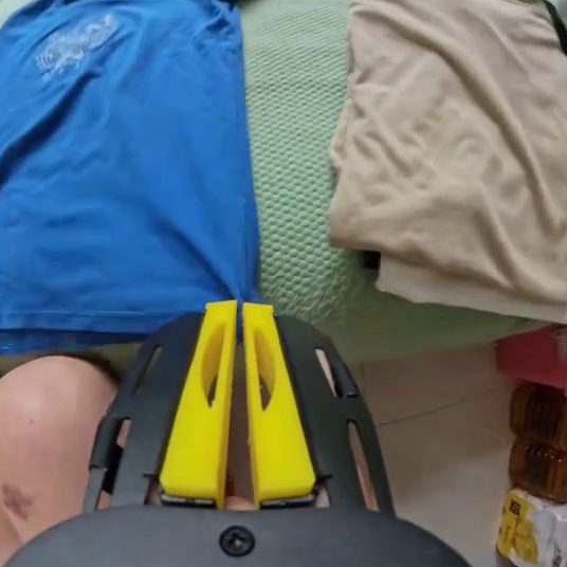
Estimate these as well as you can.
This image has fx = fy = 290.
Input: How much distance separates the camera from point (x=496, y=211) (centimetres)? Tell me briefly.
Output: Measured from the camera, point (x=496, y=211) is 17.5 cm away.
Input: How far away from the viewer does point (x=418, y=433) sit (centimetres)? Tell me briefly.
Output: From where the picture was taken, point (x=418, y=433) is about 68.0 cm away.
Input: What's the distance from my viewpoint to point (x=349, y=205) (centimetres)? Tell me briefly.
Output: Point (x=349, y=205) sits 18.5 cm from the camera.
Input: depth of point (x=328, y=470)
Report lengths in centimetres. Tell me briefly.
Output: Point (x=328, y=470) lies at roughly 5.9 cm from the camera.
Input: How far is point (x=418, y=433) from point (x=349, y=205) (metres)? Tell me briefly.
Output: In the real scene, point (x=418, y=433) and point (x=349, y=205) are separated by 0.733 m, point to point.
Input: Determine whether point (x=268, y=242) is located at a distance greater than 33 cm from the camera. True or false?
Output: false
